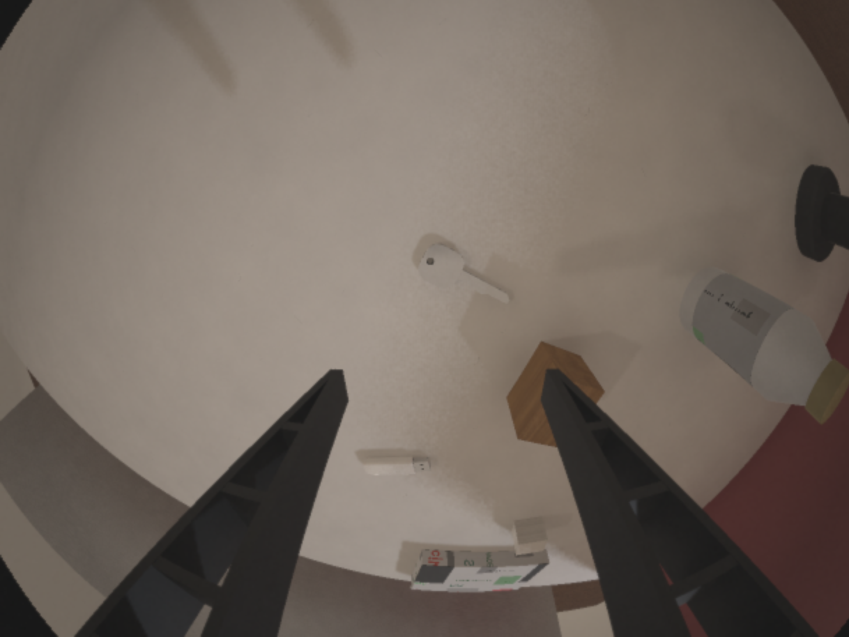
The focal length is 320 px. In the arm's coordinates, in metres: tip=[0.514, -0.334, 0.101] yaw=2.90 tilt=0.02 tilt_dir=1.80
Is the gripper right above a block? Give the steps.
Block: pixel (530, 390)
Where the gripper would land: (442, 290)
Offset right in the image ≈ 0.049 m
Offset up in the image ≈ -0.054 m
Image right, in the arm's axes = (cos(yaw), sin(yaw)) = (cos(2.90), sin(2.90)) = (-0.971, 0.239)
Image up, in the arm's axes = (-sin(yaw), cos(yaw)) = (-0.239, -0.971)
Move = offset right × image right + offset up × image up = 0.049 × (-0.971, 0.239) + (-0.054) × (-0.239, -0.971) = (-0.035, 0.064) m
Target = tip + move = (0.514, -0.334) + (-0.035, 0.064) = (0.479, -0.270) m
Length of the move = √((-0.035)² + 0.064²) = 0.073 m
Lined up (within 0.02 m)? 0.073 ≥ 0.02, so no
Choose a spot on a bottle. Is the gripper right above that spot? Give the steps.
Bottle: pixel (764, 342)
Where the gripper would land: (442, 290)
Offset right in the image ≈ 0.163 m
Offset up in the image ≈ 0.000 m
Image right, in the arm's axes = (cos(yaw), sin(yaw)) = (cos(2.90), sin(2.90)) = (-0.971, 0.239)
Image up, in the arm's axes = (-sin(yaw), cos(yaw)) = (-0.239, -0.971)
Move = offset right × image right + offset up × image up = 0.163 × (-0.971, 0.239) + 0.000 × (-0.239, -0.971) = (-0.158, 0.039) m
Target = tip + move = (0.514, -0.334) + (-0.158, 0.039) = (0.356, -0.295) m
Length of the move = √((-0.158)² + 0.039²) = 0.163 m
Lined up (within 0.02 m)? 0.163 ≥ 0.02, so no
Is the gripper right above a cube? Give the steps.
Cube: pixel (529, 535)
Where the gripper would land: (442, 290)
Offset right in the image ≈ 0.081 m
Offset up in the image ≈ -0.245 m
Image right, in the arm's axes = (cos(yaw), sin(yaw)) = (cos(2.90), sin(2.90)) = (-0.971, 0.239)
Image up, in the arm's axes = (-sin(yaw), cos(yaw)) = (-0.239, -0.971)
Move = offset right × image right + offset up × image up = 0.081 × (-0.971, 0.239) + (-0.245) × (-0.239, -0.971) = (-0.020, 0.257) m
Target = tip + move = (0.514, -0.334) + (-0.020, 0.257) = (0.494, -0.077) m
Length of the move = √((-0.020)² + 0.257²) = 0.258 m
Lined up (within 0.02 m)? 0.258 ≥ 0.02, so no
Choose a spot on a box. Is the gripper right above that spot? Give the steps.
Box: pixel (476, 570)
Where the gripper would land: (442, 290)
Offset right in the image ≈ 0.036 m
Offset up in the image ≈ -0.337 m
Image right, in the arm's axes = (cos(yaw), sin(yaw)) = (cos(2.90), sin(2.90)) = (-0.971, 0.239)
Image up, in the arm's axes = (-sin(yaw), cos(yaw)) = (-0.239, -0.971)
Move = offset right × image right + offset up × image up = 0.036 × (-0.971, 0.239) + (-0.337) × (-0.239, -0.971) = (0.046, 0.336) m
Target = tip + move = (0.514, -0.334) + (0.046, 0.336) = (0.560, 0.002) m
Length of the move = √(0.046² + 0.336²) = 0.339 m
Lined up (within 0.02 m)? 0.339 ≥ 0.02, so no
